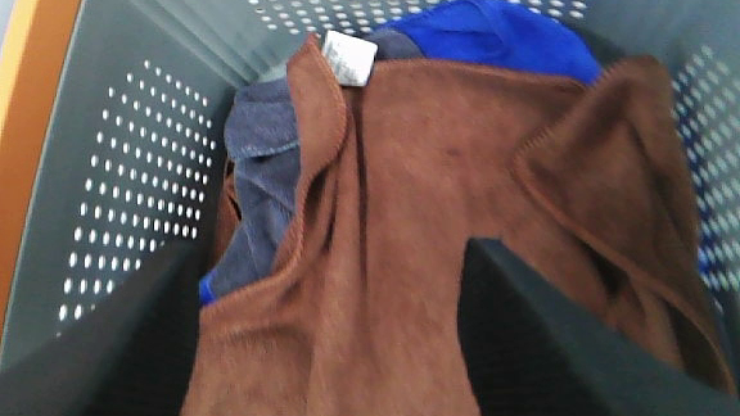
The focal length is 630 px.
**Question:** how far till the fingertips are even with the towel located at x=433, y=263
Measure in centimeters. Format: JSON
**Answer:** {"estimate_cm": 13.0}

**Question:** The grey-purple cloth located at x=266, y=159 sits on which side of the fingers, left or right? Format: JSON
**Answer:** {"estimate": "left"}

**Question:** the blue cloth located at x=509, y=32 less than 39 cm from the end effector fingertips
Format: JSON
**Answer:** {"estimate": true}

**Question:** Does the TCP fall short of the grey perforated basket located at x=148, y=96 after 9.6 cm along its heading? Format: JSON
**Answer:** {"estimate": true}

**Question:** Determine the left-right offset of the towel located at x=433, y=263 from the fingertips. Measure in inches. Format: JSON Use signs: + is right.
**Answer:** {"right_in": 1.9}

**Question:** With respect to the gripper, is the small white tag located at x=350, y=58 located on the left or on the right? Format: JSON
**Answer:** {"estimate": "right"}

